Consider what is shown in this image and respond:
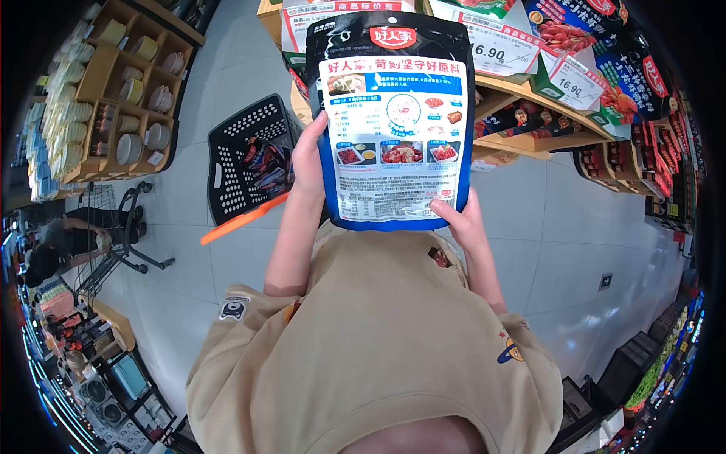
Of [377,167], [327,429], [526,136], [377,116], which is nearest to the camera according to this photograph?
[327,429]

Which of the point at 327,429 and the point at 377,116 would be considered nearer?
the point at 327,429

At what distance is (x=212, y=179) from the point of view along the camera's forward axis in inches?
31.08

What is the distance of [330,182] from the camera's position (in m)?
0.260

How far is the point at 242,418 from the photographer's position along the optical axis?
0.119 m

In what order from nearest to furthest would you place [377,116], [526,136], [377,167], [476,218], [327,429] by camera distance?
[327,429] → [377,116] → [377,167] → [476,218] → [526,136]

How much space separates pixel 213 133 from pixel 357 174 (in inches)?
37.62

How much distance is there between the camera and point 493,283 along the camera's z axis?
0.309 meters

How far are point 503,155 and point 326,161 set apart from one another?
990mm

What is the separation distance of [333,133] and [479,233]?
211 millimetres

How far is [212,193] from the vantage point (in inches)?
30.65

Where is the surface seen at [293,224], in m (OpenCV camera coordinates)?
(-0.083, -0.014, 0.284)

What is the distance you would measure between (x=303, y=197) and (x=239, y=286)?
0.587ft

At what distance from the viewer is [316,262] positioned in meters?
0.378

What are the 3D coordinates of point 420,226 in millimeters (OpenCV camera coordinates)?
(75, -12, 283)

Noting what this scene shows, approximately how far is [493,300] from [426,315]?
0.622ft

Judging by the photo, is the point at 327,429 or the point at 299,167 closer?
the point at 327,429

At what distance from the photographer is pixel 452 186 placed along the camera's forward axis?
9.89 inches

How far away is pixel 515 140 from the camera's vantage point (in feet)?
2.035

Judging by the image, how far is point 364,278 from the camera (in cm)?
26.0

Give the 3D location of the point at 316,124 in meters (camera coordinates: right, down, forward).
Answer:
(-0.040, -0.104, 0.195)

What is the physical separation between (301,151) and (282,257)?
157mm
